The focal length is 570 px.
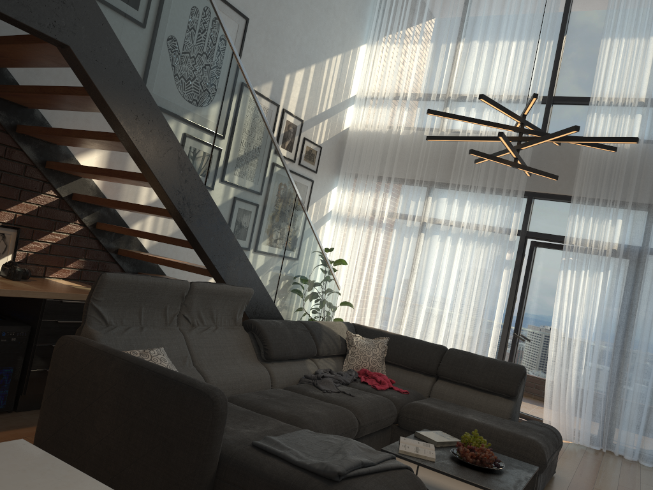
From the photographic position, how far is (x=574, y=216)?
582 cm

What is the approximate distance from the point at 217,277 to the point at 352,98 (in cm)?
424

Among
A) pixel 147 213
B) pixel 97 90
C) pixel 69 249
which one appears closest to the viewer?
pixel 97 90

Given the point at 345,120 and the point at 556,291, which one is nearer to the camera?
the point at 556,291

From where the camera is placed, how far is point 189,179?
3444mm

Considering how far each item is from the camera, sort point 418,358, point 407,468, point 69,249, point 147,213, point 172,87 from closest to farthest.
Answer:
point 407,468 < point 172,87 < point 147,213 < point 69,249 < point 418,358

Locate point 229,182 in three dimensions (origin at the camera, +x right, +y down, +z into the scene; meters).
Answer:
(-0.65, -0.43, 3.83)

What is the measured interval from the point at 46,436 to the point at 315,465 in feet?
4.49

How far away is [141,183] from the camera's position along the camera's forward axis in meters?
3.59

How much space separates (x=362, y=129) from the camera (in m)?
7.17

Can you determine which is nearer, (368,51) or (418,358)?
(418,358)

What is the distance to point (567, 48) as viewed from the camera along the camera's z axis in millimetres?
6383

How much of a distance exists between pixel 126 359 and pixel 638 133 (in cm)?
544

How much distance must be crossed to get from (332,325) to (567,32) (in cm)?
438

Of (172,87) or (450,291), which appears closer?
(172,87)

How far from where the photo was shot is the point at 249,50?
552cm

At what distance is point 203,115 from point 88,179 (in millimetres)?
1258

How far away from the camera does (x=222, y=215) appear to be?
375 cm

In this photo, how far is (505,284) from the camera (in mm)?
6076

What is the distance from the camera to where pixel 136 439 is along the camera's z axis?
241 cm

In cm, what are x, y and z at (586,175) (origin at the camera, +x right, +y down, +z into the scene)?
(267, -71, 580)

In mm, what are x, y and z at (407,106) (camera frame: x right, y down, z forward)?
(979, -1675, 6860)

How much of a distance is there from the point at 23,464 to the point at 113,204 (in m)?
3.25
